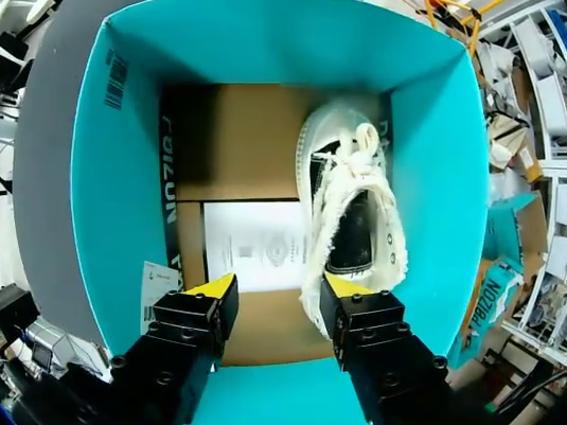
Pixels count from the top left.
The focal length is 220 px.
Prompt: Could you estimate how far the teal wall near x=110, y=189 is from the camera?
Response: It's roughly 121 mm from the lens.

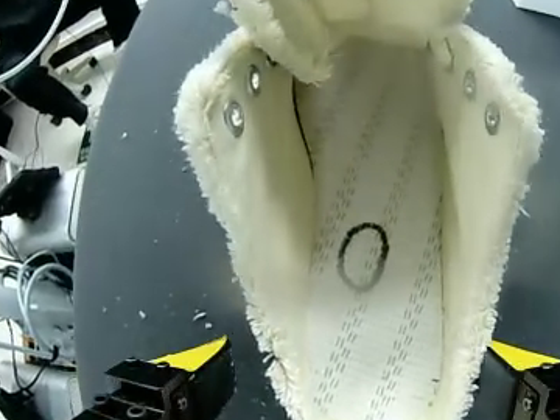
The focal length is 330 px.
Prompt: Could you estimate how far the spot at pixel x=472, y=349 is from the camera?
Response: It's roughly 86 mm from the lens.

